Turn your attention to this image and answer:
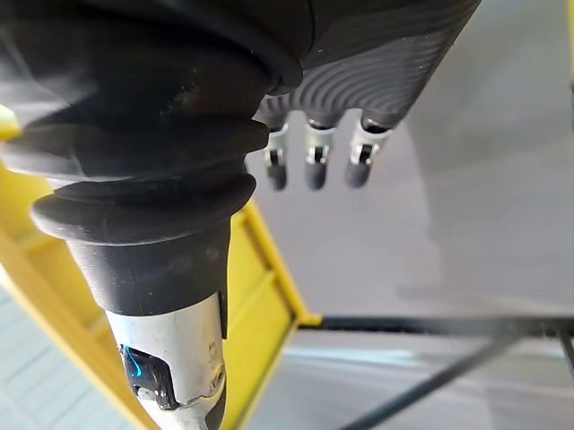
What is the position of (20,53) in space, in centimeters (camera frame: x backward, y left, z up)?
(-3.8, 3.7, 2.4)

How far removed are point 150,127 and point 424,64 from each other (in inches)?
2.87

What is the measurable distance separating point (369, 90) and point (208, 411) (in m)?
0.111

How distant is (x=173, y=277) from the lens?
6.8 centimetres

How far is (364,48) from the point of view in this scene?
67 mm

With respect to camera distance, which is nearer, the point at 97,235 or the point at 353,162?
the point at 97,235

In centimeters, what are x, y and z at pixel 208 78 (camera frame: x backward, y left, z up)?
(-5.2, 1.4, 2.8)

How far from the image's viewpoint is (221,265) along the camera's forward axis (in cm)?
7.6

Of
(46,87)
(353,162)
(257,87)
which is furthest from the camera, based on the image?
(353,162)

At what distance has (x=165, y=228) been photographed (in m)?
0.059

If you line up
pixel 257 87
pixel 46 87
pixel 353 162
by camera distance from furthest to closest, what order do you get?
pixel 353 162 → pixel 257 87 → pixel 46 87

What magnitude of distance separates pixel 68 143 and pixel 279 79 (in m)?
0.047

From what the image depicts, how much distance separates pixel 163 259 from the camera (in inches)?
2.58

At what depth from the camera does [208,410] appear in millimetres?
82

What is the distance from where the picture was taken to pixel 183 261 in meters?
0.068

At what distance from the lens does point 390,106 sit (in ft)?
0.325

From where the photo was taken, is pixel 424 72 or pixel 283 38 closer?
pixel 283 38

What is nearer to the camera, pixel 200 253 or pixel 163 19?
pixel 163 19

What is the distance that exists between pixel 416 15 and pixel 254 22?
0.124 ft

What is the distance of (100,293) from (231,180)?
0.141ft

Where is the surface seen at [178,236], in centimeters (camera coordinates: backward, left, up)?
(-6.2, 2.3, -0.3)

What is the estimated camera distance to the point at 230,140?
6.0cm

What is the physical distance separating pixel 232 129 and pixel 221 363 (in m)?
0.070
